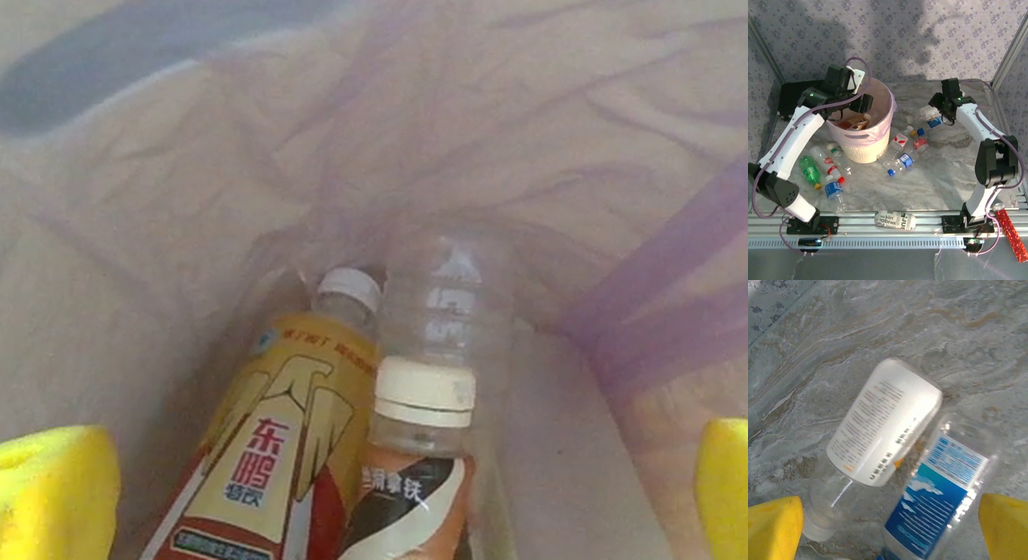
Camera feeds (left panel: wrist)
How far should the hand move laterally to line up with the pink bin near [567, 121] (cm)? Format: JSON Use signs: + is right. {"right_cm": 4.6}
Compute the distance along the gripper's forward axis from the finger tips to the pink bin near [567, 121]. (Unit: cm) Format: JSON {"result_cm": 12.1}
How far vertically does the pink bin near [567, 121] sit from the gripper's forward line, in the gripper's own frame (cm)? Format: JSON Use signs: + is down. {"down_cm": -0.4}
